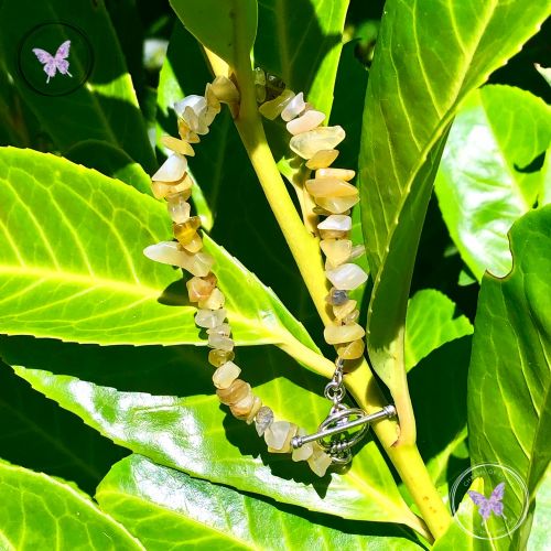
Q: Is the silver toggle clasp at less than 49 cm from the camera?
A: yes
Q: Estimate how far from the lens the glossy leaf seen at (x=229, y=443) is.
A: 30.9 cm
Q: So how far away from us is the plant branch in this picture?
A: 28.7 cm
